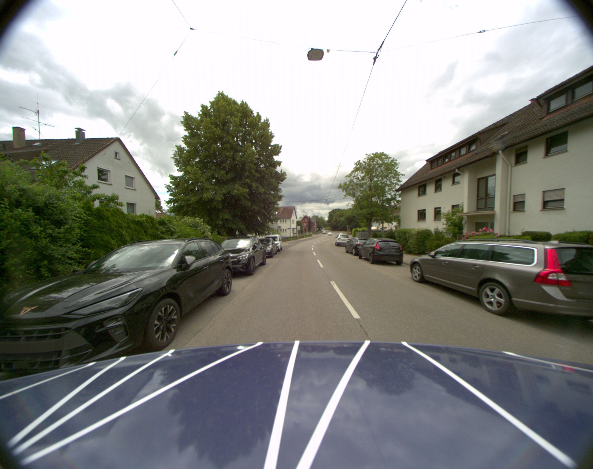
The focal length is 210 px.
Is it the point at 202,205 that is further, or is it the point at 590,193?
the point at 202,205

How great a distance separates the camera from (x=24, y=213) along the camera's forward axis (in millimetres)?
4758

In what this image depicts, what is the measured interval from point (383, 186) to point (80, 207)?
90.1ft

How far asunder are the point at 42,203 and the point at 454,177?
2411 cm

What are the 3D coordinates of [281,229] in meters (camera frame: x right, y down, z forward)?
(-5.41, -2.56, 71.13)

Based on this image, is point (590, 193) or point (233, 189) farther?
point (233, 189)

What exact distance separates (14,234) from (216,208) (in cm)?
1742

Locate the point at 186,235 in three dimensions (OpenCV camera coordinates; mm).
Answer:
(-6284, -101, 11730)

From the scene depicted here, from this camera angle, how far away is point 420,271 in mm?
6833

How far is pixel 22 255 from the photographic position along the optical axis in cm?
466

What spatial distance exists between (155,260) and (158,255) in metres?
0.98

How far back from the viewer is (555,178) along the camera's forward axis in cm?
1036

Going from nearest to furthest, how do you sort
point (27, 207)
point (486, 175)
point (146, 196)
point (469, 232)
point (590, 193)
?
point (27, 207), point (590, 193), point (486, 175), point (469, 232), point (146, 196)

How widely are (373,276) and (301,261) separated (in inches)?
202

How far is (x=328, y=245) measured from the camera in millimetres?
30339

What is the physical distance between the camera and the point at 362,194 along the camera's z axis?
2611 cm

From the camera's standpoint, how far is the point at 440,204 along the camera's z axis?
64.6 ft

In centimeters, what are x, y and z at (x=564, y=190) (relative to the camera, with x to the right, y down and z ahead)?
(1282, -222, 1000)

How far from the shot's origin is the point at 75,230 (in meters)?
5.80

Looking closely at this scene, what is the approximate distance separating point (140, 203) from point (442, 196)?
30.9 metres

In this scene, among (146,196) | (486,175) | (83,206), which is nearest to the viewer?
(83,206)

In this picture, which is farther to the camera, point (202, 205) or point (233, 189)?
point (202, 205)

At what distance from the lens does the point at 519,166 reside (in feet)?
39.8
